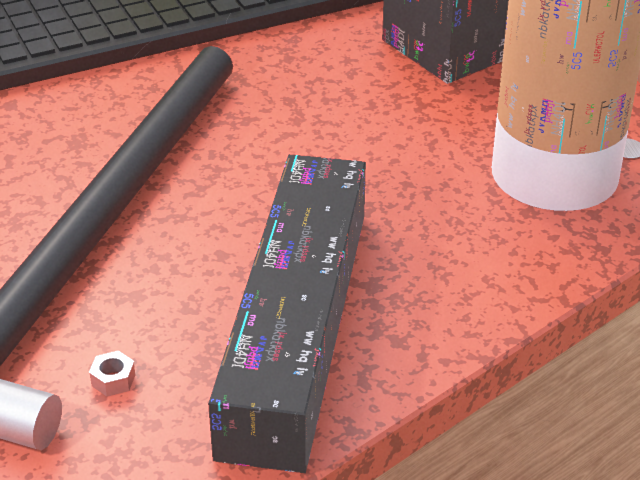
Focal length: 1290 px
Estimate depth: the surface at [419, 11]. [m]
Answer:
0.852
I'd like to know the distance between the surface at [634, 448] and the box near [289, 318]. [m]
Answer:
1.038
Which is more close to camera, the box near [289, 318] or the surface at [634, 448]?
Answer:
box near [289, 318]
